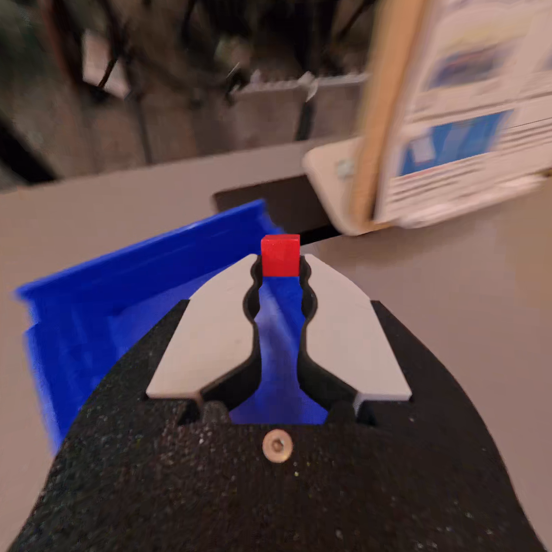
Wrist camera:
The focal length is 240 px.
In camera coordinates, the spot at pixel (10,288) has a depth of 283 millimetres.
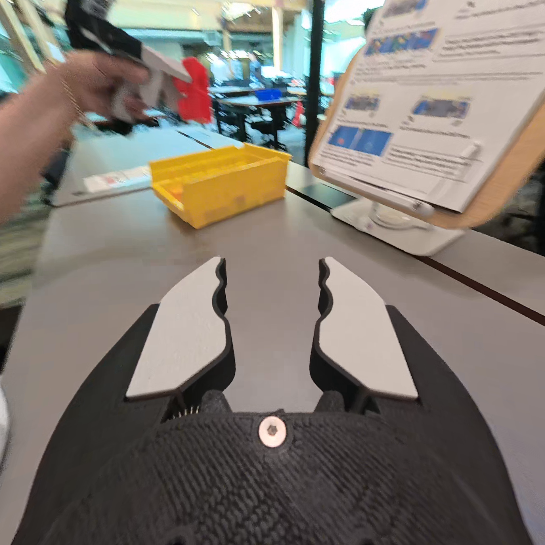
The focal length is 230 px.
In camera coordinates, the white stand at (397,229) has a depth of 464 millimetres.
